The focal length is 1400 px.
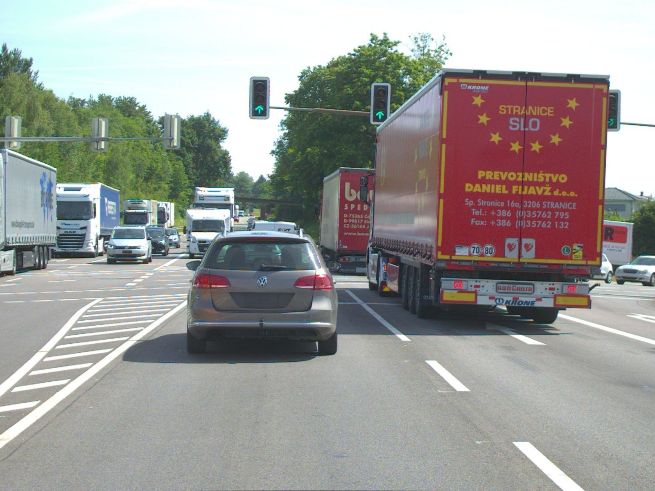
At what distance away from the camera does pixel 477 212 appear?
21.1m

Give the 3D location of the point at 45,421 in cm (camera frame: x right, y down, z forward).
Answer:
(-219, 136, 1085)

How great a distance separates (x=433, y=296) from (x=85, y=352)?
8.78 meters

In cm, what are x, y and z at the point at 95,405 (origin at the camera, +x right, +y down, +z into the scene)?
(-196, 135, 1185)

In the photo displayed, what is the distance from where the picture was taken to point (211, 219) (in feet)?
240

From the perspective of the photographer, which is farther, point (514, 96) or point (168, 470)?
point (514, 96)

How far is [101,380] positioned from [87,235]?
2420 inches

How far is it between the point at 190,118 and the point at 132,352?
3960cm

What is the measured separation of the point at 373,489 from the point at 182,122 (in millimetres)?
48215

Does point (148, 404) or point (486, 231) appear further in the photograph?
point (486, 231)

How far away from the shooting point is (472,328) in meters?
21.9

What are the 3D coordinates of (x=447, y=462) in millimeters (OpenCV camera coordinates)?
(782, 1413, 9186)

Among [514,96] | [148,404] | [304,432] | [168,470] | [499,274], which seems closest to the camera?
[168,470]

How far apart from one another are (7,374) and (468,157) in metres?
8.85

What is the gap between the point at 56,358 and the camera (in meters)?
16.1

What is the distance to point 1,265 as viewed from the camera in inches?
1625

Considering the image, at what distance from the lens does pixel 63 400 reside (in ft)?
40.0

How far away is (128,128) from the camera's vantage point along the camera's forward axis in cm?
5671

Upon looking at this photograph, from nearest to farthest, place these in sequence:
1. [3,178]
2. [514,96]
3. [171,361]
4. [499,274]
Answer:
[171,361] → [514,96] → [499,274] → [3,178]

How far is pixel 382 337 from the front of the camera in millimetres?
19551

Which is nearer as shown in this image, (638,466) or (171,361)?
(638,466)

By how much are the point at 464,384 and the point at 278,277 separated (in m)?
2.63

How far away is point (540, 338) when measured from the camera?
20.2 meters
